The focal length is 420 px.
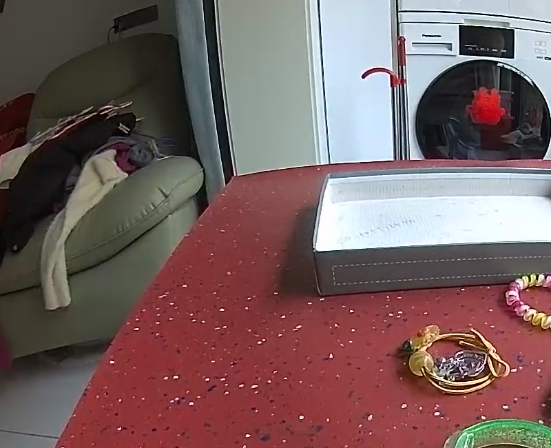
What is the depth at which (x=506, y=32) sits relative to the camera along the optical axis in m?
1.212

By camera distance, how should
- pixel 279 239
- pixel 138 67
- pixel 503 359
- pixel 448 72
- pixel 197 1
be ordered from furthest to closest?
pixel 138 67
pixel 448 72
pixel 197 1
pixel 279 239
pixel 503 359

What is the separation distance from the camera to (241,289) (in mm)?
343

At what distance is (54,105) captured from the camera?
161.3cm

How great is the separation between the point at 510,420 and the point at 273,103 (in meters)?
1.154

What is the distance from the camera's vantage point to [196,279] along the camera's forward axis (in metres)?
0.379

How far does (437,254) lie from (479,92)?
1273 millimetres

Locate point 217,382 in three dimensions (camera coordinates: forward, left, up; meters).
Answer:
(0.241, 0.038, -0.092)

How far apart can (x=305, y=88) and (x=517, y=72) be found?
740 mm

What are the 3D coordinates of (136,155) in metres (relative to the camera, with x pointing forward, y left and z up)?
(1.242, 0.425, 0.223)

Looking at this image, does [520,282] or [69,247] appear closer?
[520,282]

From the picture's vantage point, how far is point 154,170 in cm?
116.3

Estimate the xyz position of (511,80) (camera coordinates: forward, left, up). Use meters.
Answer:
(1.267, -0.763, 0.550)

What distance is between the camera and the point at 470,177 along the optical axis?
45.5 centimetres

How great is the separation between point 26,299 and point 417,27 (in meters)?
1.460

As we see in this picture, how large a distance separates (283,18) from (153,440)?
3.766 ft

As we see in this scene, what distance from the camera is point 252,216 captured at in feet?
1.676

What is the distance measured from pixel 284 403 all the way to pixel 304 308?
0.093 metres

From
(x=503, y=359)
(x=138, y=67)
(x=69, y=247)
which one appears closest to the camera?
(x=503, y=359)

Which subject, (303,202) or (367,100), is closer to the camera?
(303,202)

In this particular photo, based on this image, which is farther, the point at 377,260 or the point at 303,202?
the point at 303,202

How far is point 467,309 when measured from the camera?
258 mm

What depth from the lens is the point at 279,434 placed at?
0.193 meters
